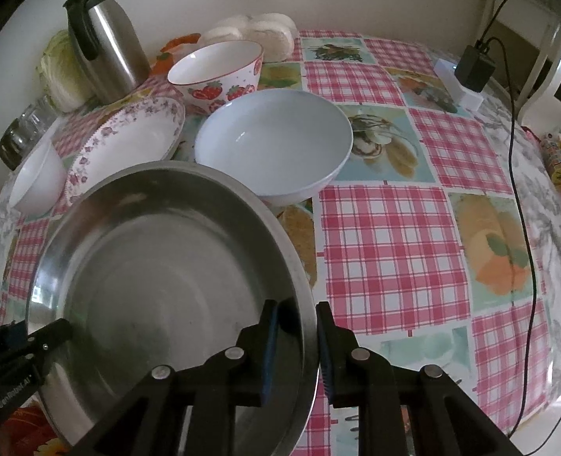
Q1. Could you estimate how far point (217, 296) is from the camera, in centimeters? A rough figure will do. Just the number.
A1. 14

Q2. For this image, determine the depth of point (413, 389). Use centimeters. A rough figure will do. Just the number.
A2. 6

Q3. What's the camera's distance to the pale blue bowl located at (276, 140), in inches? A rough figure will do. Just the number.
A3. 8

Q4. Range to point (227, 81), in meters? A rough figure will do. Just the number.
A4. 0.21

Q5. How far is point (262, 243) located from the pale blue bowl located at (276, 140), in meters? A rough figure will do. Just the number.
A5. 0.10

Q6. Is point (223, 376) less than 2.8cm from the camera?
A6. no

